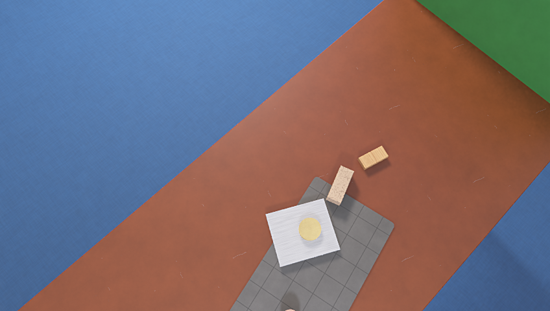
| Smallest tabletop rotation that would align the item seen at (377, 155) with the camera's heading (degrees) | 59 |
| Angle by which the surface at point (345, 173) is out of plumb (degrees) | 90 |
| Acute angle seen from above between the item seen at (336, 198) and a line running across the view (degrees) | 65 |
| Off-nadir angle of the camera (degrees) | 19 |
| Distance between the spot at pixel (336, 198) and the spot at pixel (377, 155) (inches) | 5.9 |
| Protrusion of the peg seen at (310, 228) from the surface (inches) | 0.4 |
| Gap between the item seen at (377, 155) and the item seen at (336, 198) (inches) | 1.2 |
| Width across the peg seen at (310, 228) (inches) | 1.9 |
